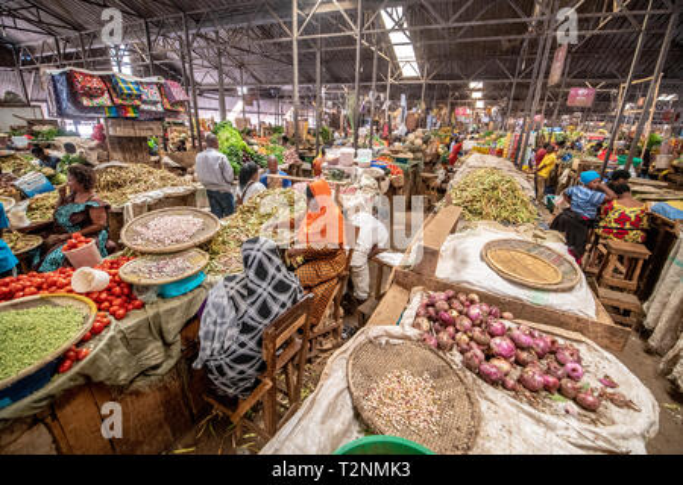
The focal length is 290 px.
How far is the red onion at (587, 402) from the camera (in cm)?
158.5
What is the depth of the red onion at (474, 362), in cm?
180.4
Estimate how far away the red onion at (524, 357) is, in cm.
186.5
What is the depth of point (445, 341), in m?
1.942
